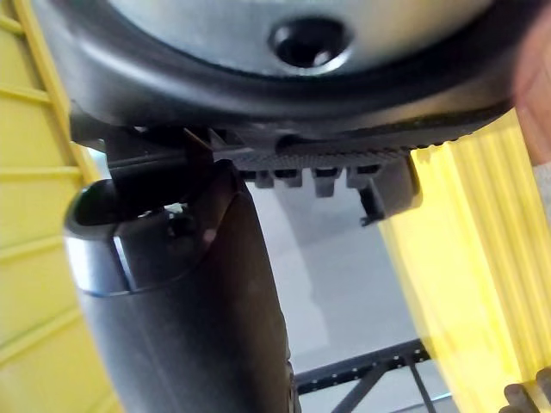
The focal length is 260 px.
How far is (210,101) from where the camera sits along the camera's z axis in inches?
2.23

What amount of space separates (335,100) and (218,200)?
3.7 cm

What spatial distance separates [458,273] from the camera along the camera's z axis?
0.543 feet

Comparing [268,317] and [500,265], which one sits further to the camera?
[500,265]

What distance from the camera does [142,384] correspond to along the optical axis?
0.212ft

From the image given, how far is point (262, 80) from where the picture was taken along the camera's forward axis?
56 mm

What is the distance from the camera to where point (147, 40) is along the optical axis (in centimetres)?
4.9

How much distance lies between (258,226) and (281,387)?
0.05 meters

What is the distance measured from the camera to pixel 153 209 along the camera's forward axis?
0.200 feet

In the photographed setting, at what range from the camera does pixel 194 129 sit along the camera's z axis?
0.07 meters

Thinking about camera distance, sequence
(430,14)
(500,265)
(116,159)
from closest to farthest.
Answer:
(430,14), (116,159), (500,265)

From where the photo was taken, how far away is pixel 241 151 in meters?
0.09

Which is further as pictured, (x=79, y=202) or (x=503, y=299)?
(x=503, y=299)

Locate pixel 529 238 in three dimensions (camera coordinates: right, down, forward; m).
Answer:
(0.132, 0.015, 0.136)

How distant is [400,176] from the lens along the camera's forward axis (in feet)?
0.53

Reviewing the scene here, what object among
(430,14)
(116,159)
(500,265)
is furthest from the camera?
(500,265)

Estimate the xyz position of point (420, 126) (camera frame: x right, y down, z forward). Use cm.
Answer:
(3.6, -2.2, 6.8)

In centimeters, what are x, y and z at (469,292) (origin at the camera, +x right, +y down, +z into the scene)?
(11.8, 5.1, 16.2)

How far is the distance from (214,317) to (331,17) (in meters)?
0.07

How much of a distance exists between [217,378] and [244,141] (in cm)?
6.3

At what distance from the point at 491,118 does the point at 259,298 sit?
0.08 m

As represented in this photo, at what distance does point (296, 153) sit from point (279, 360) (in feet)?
0.22
